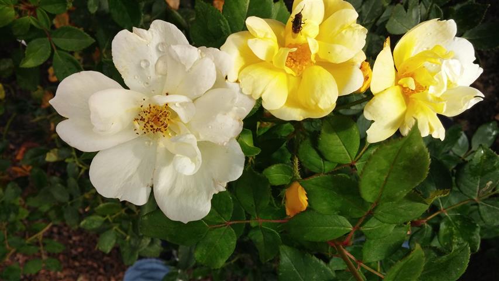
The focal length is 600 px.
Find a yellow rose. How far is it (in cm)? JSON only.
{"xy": [422, 81], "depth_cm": 24.6}
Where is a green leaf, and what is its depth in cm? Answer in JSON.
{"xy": [395, 168], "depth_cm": 22.1}
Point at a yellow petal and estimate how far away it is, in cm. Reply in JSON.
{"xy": [424, 38], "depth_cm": 25.5}
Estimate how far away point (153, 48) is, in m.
0.240
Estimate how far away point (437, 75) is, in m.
0.242
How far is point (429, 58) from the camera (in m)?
0.248
